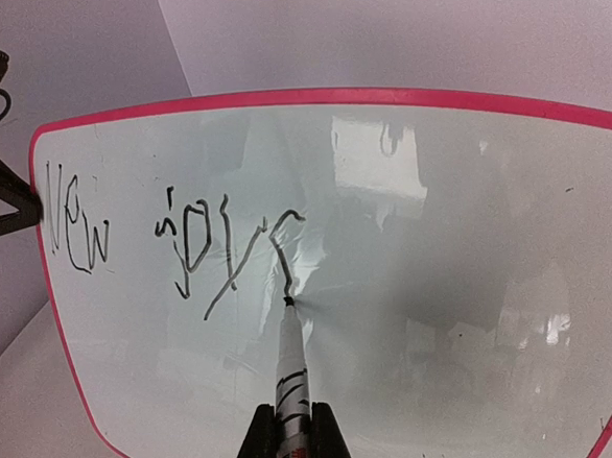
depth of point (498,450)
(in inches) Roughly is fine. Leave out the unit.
5
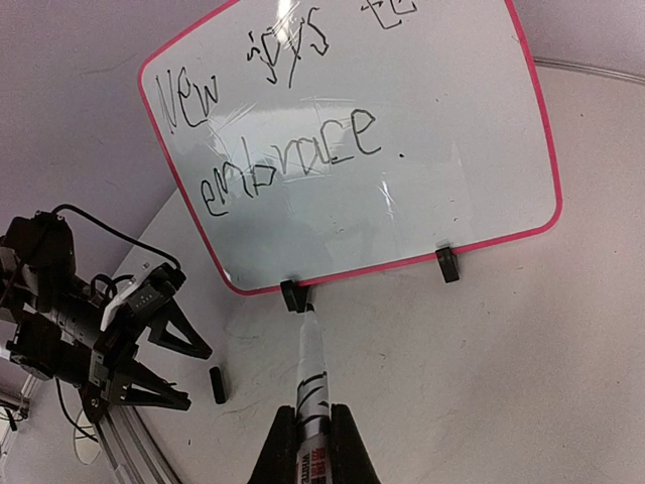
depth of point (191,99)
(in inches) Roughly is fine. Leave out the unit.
12
